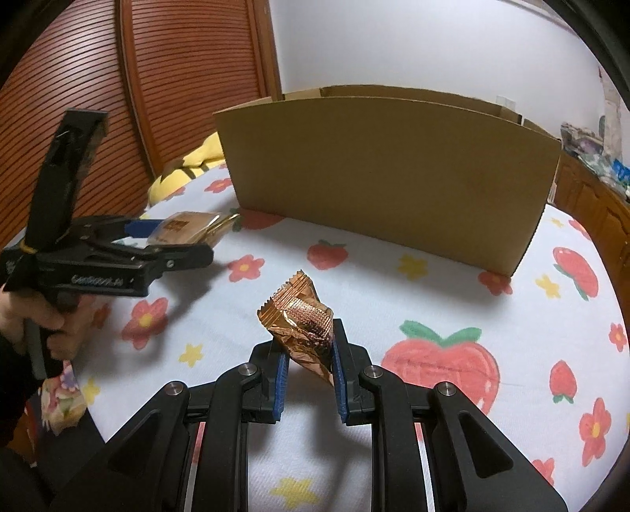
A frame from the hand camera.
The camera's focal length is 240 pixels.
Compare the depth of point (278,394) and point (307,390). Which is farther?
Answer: point (307,390)
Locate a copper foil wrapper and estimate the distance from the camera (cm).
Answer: (303,327), 9.3cm
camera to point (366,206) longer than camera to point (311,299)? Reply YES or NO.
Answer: YES
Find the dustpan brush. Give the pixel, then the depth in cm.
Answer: This photo doesn't show any dustpan brush.
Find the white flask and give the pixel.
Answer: I can't find the white flask in this picture.
